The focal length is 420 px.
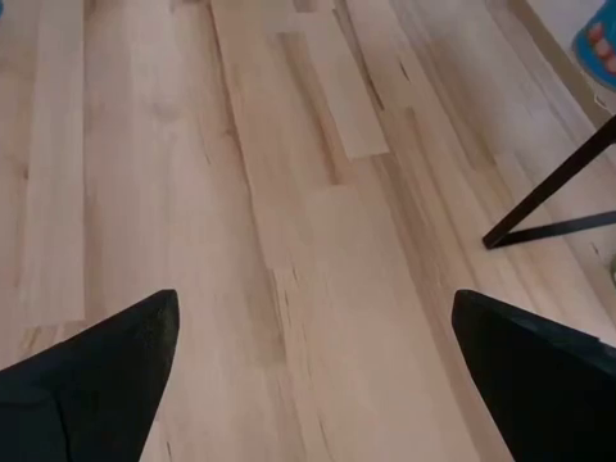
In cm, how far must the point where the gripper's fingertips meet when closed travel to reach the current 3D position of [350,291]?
21.8

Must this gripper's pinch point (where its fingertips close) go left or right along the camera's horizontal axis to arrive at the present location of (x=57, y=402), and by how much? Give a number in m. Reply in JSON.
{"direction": "left", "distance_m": 0.039}

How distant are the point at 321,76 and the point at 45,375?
0.41m

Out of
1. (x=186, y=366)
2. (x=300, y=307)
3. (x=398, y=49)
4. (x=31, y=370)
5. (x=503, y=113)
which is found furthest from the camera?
(x=398, y=49)

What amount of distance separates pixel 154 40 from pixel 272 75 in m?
0.13

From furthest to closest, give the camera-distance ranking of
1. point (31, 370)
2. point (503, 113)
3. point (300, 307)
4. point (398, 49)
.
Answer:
point (398, 49) > point (503, 113) > point (300, 307) > point (31, 370)

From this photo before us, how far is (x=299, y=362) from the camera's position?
0.29m

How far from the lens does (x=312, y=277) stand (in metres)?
0.33

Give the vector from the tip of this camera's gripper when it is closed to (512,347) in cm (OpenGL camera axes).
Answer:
(3.8, -0.4, 2.3)

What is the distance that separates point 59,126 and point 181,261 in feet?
0.59

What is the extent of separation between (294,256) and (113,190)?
6.43 inches

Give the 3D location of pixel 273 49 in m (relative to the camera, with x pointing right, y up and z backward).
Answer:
(-0.037, 0.192, -0.438)

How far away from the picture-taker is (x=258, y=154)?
37.4cm

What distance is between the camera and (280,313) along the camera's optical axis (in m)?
0.31

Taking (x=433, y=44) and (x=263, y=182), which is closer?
(x=263, y=182)

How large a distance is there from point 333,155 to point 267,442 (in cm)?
24.1

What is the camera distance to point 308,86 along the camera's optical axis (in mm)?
419

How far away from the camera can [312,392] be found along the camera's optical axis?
0.29 m

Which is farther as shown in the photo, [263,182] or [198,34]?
[198,34]

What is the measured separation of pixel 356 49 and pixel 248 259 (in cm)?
27.1

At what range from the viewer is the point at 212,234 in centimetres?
33.3

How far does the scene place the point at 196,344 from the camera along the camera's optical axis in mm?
292

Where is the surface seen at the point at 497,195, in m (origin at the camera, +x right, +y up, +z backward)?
(0.168, 0.031, -0.381)

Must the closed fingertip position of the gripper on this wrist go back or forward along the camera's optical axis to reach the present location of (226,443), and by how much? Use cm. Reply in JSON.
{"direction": "forward", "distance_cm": 15.6}

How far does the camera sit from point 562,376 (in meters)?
0.07

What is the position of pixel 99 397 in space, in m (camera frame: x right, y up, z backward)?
(-0.035, -0.027, -0.066)

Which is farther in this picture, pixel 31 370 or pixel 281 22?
pixel 281 22
